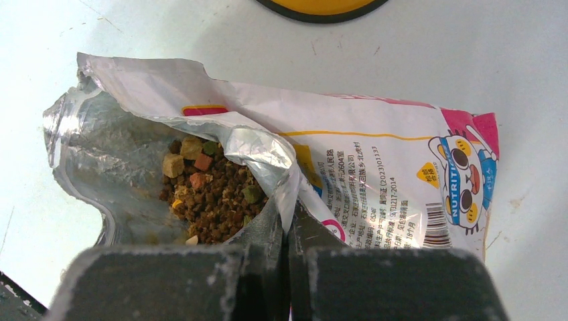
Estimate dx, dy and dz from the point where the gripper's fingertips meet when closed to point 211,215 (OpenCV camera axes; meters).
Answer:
(-0.058, 0.025, 0.078)

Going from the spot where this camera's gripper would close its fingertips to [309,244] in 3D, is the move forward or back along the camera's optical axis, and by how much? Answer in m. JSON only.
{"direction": "back", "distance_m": 0.069}

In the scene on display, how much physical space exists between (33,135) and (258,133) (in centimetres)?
34.9

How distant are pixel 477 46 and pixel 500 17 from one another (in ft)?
0.119

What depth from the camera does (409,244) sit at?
151 millimetres

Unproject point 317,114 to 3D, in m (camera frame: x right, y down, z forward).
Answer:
(0.016, -0.024, 0.147)

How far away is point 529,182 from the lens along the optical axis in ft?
1.003

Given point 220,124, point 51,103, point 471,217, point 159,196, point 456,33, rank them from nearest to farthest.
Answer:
point 220,124
point 471,217
point 159,196
point 456,33
point 51,103

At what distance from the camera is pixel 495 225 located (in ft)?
1.016

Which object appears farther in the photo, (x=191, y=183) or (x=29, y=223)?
(x=29, y=223)

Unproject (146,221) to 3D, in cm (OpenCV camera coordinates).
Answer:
(-11.3, 4.8, 23.0)

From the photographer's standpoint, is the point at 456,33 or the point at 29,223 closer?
the point at 456,33

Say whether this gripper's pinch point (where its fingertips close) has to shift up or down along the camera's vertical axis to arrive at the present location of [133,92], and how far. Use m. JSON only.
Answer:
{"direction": "up", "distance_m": 0.050}

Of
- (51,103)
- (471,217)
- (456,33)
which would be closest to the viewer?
(471,217)

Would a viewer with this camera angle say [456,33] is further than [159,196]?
Yes

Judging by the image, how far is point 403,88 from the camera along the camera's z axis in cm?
30.6

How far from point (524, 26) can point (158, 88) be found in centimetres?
36.3

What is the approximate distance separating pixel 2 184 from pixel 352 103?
1.338ft

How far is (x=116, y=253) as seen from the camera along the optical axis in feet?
0.113

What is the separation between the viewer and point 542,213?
307 millimetres

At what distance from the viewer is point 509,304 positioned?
31.4 centimetres

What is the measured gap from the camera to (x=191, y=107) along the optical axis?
0.142m

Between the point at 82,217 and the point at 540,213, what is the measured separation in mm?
510

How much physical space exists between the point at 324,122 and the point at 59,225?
35.0cm

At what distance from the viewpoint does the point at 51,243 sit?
0.332m

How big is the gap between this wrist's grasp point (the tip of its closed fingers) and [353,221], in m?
0.038

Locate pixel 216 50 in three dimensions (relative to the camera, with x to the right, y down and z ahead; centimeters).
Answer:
(-7.6, -12.0, 31.2)
